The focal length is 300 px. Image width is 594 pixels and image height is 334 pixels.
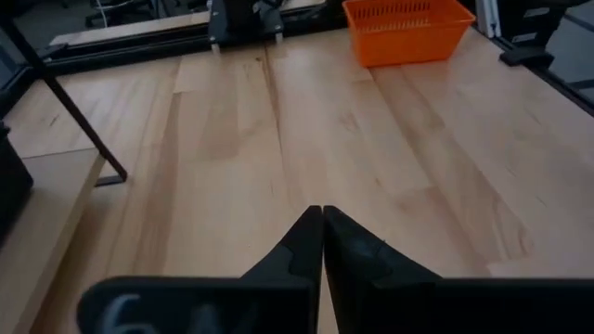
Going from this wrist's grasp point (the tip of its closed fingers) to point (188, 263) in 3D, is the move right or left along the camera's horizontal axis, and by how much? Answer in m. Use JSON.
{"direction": "left", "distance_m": 0.101}

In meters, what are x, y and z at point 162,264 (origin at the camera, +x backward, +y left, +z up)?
(-0.249, 0.113, -0.079)

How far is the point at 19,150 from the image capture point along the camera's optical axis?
36.7 cm

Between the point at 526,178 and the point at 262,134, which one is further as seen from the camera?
the point at 262,134

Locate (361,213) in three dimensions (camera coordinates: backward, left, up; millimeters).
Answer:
(-266, -55, -39)

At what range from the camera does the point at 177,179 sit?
313 mm

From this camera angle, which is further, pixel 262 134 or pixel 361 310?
pixel 262 134

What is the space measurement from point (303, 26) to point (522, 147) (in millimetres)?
377

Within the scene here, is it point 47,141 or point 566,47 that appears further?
point 566,47

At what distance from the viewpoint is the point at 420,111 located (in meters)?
0.35

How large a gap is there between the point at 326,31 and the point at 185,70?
246mm

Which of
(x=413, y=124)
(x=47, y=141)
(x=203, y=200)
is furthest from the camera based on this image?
(x=47, y=141)

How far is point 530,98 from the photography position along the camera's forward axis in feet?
1.15

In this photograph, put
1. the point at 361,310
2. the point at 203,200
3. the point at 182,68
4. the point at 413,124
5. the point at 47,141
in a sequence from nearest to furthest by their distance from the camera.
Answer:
1. the point at 361,310
2. the point at 203,200
3. the point at 413,124
4. the point at 47,141
5. the point at 182,68

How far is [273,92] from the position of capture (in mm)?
406

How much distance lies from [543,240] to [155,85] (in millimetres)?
493

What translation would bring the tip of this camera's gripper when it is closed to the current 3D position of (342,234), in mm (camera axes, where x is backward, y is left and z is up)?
(28, -2, 2)

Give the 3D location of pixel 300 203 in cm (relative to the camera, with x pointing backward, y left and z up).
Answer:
(-27.9, -0.1, -3.1)

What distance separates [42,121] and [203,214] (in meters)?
0.31

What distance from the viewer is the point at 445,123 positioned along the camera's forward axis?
33.4cm

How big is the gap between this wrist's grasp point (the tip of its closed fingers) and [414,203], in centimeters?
18.4

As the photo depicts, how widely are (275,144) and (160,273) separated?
170 millimetres

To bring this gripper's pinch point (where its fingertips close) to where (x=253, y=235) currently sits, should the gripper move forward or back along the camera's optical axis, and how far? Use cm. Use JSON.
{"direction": "forward", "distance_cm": 15.1}

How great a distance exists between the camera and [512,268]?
22.2 cm

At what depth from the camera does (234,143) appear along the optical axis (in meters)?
0.34

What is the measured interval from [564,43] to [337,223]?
92.88 inches

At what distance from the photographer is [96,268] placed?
9.88 inches
